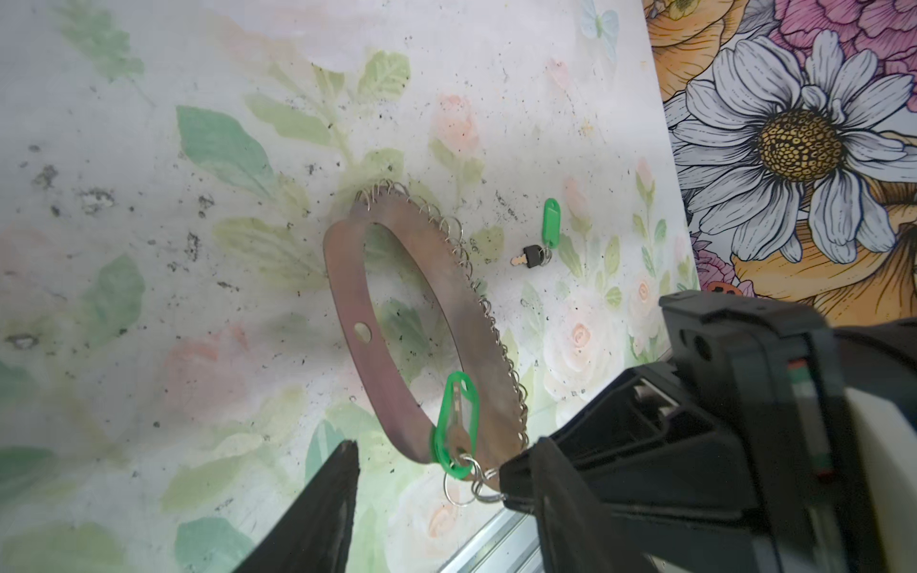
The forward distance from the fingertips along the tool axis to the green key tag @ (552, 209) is 25.0 centimetres.
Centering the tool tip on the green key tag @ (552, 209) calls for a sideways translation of 10.2 centimetres to the right.
